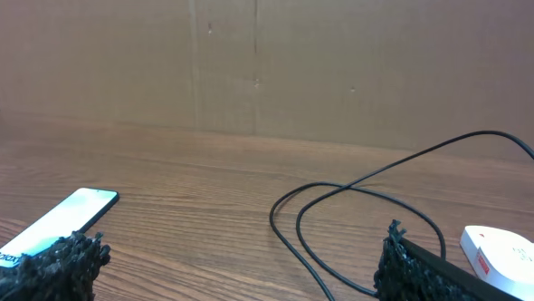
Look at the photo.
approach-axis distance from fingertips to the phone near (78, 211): 261 mm
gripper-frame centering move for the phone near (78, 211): Left: 233 mm / down: 190 mm
